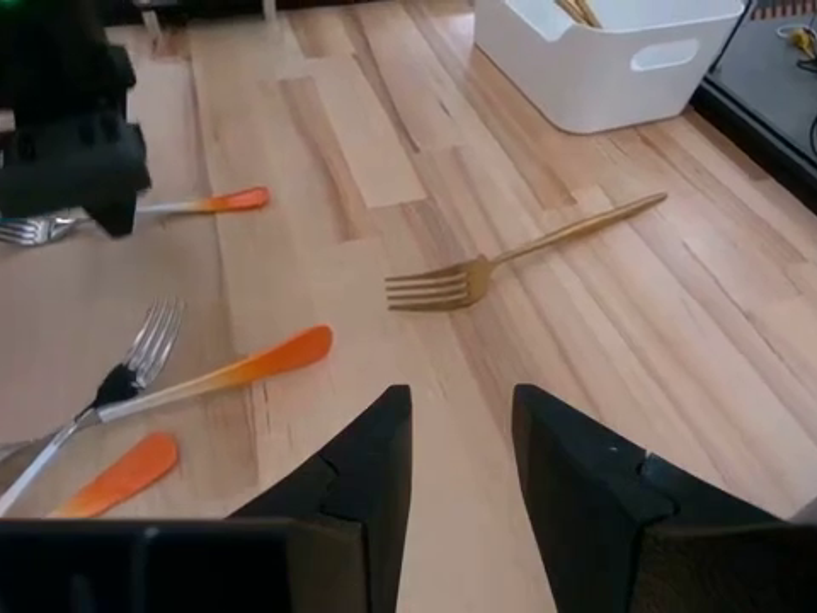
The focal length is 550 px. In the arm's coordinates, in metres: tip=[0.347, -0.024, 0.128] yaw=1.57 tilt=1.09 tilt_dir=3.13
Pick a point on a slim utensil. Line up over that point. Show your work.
Slim utensil: at (147, 460)
Going straight down, the gripper lands at: (432, 596)
Offset right in the image ≈ -0.125 m
Offset up in the image ≈ 0.051 m
Image right, in the arm's axes = (cos(yaw), sin(yaw)) = (cos(1.57), sin(1.57)) = (0.001, 1.000)
Image up, in the arm's axes = (-sin(yaw), cos(yaw)) = (-1.000, 0.001)
Move = offset right × image right + offset up × image up = -0.125 × (0.001, 1.000) + 0.051 × (-1.000, 0.001) = (-0.051, -0.125) m
Target = tip + move = (0.347, -0.024) + (-0.051, -0.125) = (0.296, -0.149) m
Distance to move = √((-0.051)² + (-0.125)²) = 0.135 m
Lined up already (within 0.02 m)? 0.135 ≥ 0.02, so no
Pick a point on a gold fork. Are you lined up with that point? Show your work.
Gold fork: at (446, 288)
Going straight down, the gripper lands at: (432, 596)
Offset right in the image ≈ 0.009 m
Offset up in the image ≈ 0.153 m
Image right, in the arm's axes = (cos(yaw), sin(yaw)) = (cos(1.57), sin(1.57)) = (0.001, 1.000)
Image up, in the arm's axes = (-sin(yaw), cos(yaw)) = (-1.000, 0.001)
Move = offset right × image right + offset up × image up = 0.009 × (0.001, 1.000) + 0.153 × (-1.000, 0.001) = (-0.153, 0.009) m
Target = tip + move = (0.347, -0.024) + (-0.153, 0.009) = (0.194, -0.015) m
Distance to move = √((-0.153)² + 0.009²) = 0.153 m
Lined up (within 0.02 m)? 0.153 ≥ 0.02, so no
